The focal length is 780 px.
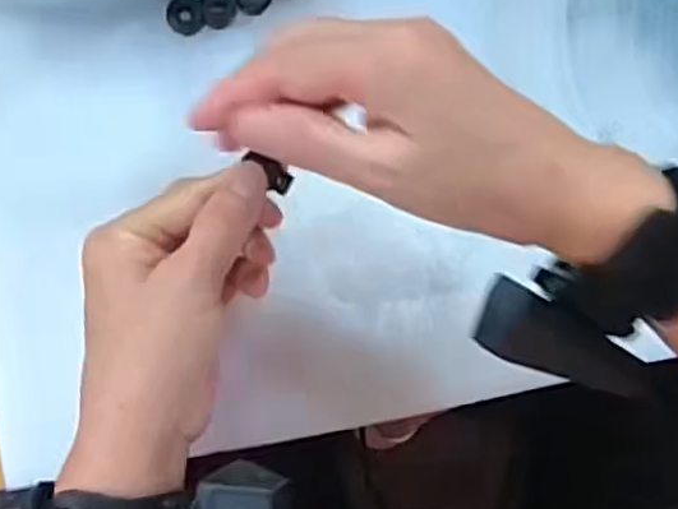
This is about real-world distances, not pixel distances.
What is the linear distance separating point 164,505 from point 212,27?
23.9 centimetres

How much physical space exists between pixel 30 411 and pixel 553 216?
267 millimetres

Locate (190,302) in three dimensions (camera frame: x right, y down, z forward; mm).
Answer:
(-59, 20, 314)

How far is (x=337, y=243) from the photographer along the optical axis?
40.6 cm

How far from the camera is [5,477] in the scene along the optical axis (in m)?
0.374

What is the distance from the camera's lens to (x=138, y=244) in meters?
0.328

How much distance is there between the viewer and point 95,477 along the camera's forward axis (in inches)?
11.87

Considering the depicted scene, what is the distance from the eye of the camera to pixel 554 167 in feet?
0.935

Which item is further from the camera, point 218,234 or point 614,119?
point 614,119

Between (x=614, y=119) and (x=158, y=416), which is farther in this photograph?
(x=614, y=119)

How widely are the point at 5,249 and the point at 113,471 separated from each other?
14.4 centimetres

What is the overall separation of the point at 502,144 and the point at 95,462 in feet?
0.644

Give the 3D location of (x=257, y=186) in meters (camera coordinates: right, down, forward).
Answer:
(-0.035, -0.027, 0.339)

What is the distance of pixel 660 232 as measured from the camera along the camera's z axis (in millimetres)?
294

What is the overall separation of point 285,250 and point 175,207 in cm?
7.3

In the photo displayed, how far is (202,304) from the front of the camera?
1.042 ft

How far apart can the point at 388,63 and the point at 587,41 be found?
19.7 cm

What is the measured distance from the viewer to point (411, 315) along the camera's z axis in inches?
16.25

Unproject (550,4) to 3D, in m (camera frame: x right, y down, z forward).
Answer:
(0.112, -0.129, 0.434)

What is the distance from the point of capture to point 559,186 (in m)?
0.285
